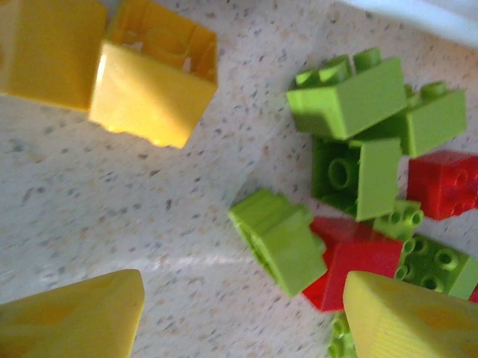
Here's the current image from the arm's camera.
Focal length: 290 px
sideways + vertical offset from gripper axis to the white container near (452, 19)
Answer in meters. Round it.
The alignment correction needed for the white container near (452, 19) in the tool frame is 0.08 m to the right and 0.08 m up.
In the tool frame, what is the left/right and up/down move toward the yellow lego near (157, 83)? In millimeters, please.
To line the gripper up with the yellow lego near (157, 83) in its own frame, it should move 24 mm to the left and 60 mm up.
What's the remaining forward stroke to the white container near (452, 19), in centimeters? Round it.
Estimated 6 cm.
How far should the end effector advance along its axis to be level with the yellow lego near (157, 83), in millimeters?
16 mm or so.
